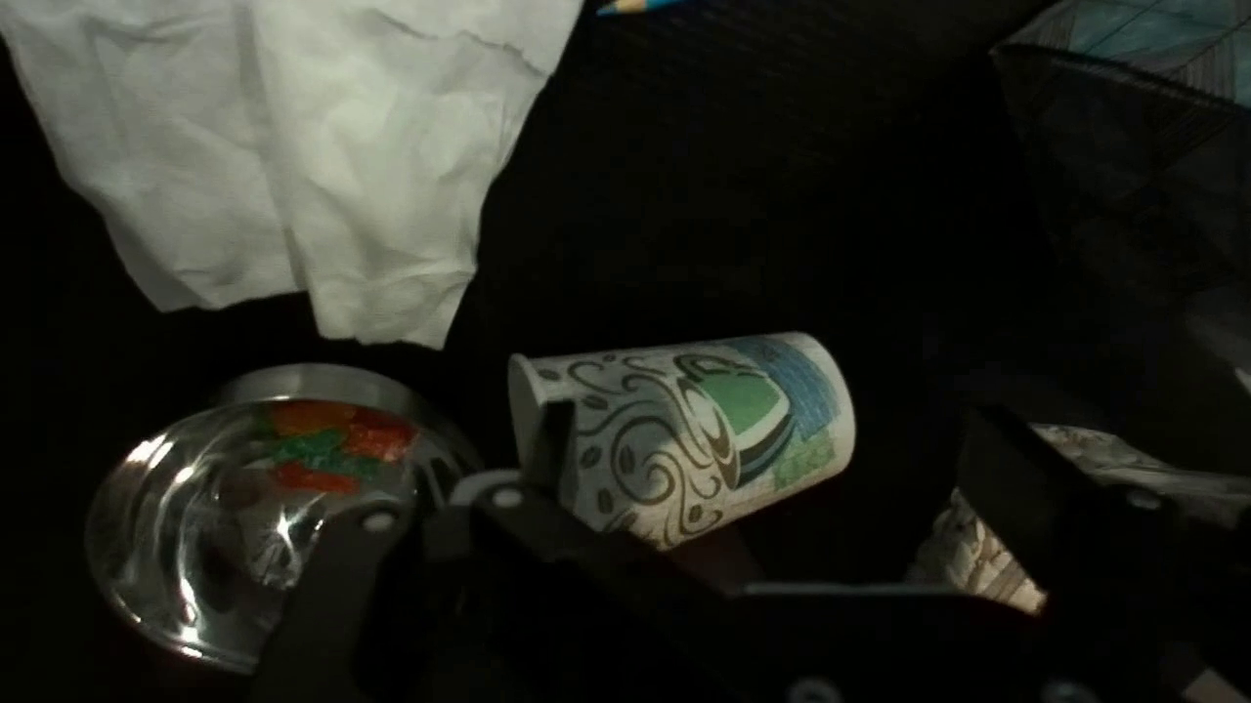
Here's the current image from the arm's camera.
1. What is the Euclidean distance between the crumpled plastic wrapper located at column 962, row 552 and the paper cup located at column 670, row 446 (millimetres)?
237 millimetres
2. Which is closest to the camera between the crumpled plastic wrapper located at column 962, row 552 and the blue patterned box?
The blue patterned box
